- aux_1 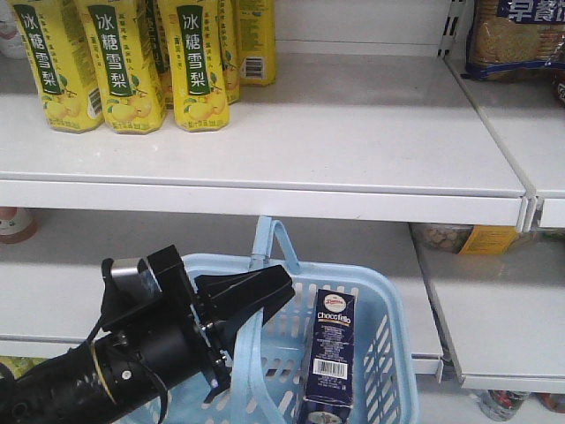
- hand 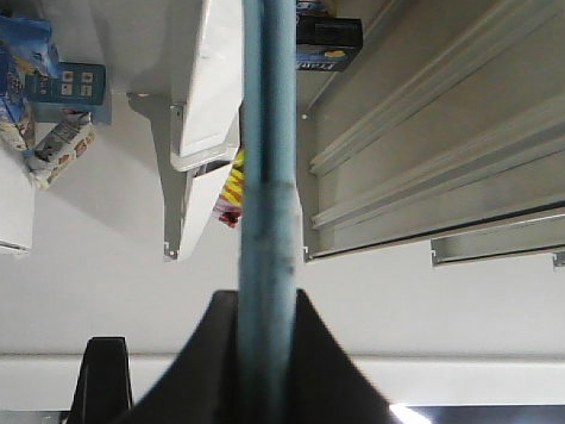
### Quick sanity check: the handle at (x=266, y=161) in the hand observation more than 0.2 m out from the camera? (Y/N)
N

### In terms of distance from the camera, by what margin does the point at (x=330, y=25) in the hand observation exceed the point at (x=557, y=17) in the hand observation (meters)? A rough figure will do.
Approx. 0.21 m

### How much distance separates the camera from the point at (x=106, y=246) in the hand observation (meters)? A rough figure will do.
Approx. 1.34 m

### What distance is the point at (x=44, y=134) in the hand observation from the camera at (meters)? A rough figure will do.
Approx. 1.11 m

